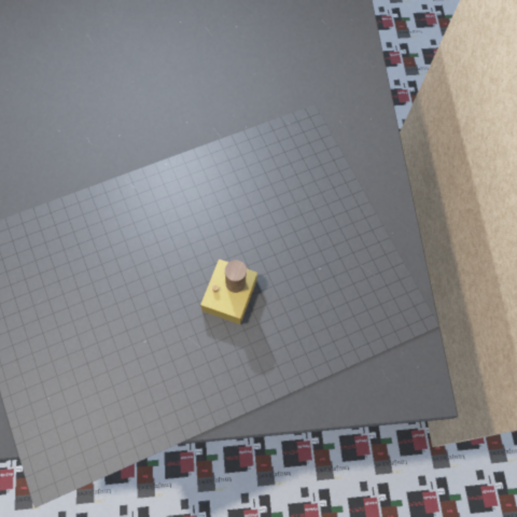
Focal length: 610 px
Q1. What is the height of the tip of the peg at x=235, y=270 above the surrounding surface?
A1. 5 centimetres

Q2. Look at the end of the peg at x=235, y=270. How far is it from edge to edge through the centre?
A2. 3 centimetres

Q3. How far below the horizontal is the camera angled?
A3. 69°

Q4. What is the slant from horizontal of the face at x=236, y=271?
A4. 0°

